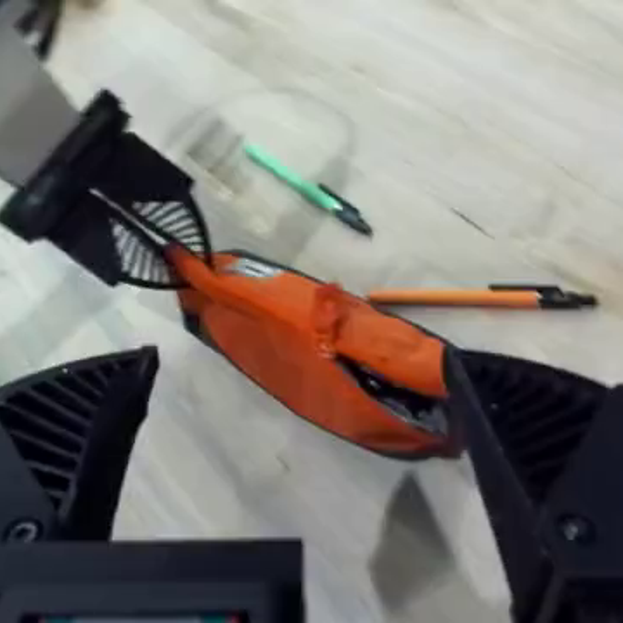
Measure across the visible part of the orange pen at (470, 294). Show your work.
Physical size ≈ 14.3 cm
Edge pixels: (371, 291), (596, 299)
Size in the image = √((596 - 371)² + (299 - 291)²) = 225 px
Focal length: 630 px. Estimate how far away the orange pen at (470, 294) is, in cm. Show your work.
Depth = focal length × physical size / size in the image = 630 × 14.3 / 225 = 40.0 cm
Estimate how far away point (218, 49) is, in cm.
60.0
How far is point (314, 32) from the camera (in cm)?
56.2
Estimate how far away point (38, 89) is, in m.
0.334
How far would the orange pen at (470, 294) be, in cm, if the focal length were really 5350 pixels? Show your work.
Depth = focal length × physical size / size in the image = 5350 × 14.3 / 225 = 340.0 cm
